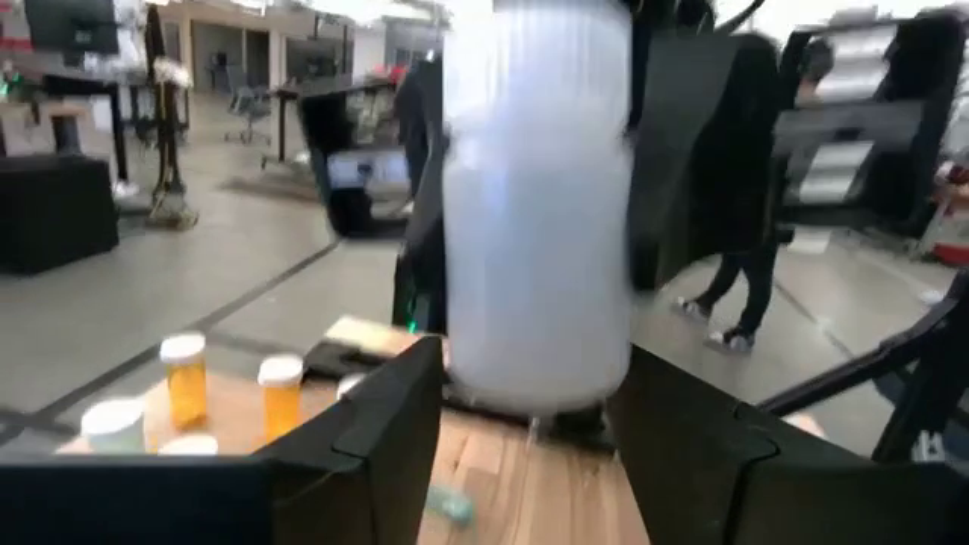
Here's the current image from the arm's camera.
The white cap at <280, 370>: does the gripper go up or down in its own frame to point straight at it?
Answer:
down
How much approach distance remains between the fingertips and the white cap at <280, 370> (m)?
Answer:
0.182 m
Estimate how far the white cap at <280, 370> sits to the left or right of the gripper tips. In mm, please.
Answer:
146 mm to the left
